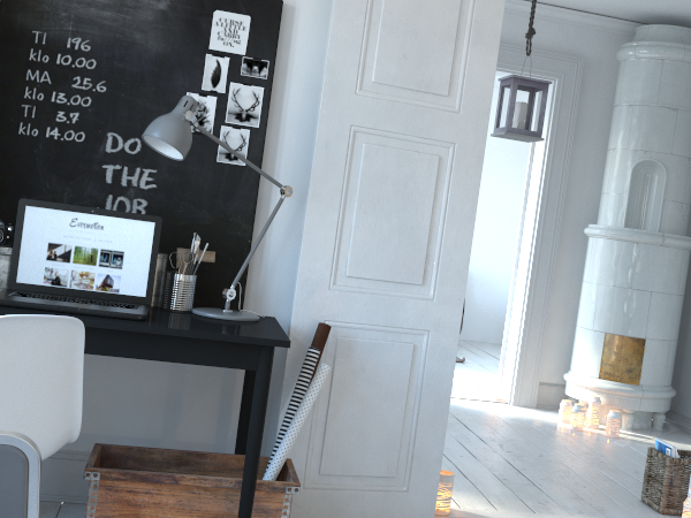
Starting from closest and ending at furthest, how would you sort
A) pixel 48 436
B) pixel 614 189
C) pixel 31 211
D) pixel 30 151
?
pixel 48 436
pixel 31 211
pixel 30 151
pixel 614 189

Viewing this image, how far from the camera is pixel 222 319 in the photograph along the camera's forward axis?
11.4 ft

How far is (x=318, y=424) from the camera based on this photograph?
3782mm

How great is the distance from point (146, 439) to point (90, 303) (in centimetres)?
78

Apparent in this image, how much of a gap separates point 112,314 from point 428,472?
4.76 feet

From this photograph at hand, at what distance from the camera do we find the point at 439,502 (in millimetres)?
4101

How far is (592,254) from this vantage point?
22.6 ft

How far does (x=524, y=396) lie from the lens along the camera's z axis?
716 centimetres

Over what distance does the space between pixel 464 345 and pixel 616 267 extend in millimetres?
4098

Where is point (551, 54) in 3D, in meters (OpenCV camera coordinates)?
(1.43, -1.43, 7.04)

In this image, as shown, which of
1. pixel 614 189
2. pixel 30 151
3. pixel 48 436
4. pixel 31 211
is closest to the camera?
pixel 48 436

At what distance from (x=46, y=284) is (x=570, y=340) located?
4.66 m

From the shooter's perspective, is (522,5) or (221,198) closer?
(221,198)

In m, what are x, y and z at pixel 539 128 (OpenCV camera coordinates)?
(1.04, -0.70, 5.39)

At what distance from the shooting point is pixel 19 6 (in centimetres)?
364

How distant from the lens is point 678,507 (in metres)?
4.60

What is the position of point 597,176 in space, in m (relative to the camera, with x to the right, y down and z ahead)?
(1.80, -0.59, 7.20)

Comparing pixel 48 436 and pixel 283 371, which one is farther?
pixel 283 371

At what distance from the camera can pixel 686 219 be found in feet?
22.3

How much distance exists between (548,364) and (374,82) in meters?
3.99

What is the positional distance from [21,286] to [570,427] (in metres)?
4.09

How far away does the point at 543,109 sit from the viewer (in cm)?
539

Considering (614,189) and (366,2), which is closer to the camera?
(366,2)
